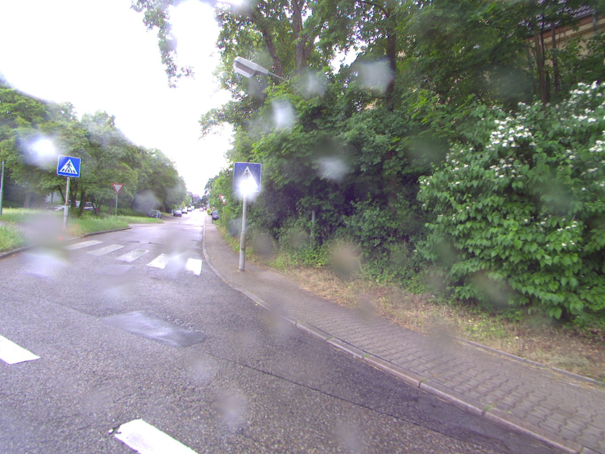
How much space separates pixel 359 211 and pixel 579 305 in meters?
6.75

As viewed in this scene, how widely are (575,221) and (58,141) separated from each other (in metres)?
20.5

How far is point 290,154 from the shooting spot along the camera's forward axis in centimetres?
1030

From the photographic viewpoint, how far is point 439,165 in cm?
781

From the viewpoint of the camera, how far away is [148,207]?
7757cm

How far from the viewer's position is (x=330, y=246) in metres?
10.5

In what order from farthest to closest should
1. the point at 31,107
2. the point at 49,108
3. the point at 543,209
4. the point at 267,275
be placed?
the point at 49,108
the point at 31,107
the point at 267,275
the point at 543,209

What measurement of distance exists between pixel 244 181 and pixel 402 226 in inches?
198

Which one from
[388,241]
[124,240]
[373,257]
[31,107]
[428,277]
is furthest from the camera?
[31,107]

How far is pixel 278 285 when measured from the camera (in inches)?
372

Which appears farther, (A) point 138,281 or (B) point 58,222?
(B) point 58,222

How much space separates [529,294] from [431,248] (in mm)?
2348

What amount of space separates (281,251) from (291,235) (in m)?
1.38

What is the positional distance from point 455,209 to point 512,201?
1006mm

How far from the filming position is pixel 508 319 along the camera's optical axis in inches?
244

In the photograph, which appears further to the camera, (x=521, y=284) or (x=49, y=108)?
(x=49, y=108)

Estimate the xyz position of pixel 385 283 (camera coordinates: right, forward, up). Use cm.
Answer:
(191, 858, -126)

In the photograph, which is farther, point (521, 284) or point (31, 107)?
point (31, 107)

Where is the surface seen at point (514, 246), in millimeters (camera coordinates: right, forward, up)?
(3166, 5552, -287)

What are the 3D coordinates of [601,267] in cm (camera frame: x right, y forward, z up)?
(437, 544, -57)

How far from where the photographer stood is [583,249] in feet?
17.7

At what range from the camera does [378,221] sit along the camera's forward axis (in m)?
8.69

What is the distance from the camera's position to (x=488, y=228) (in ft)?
20.0
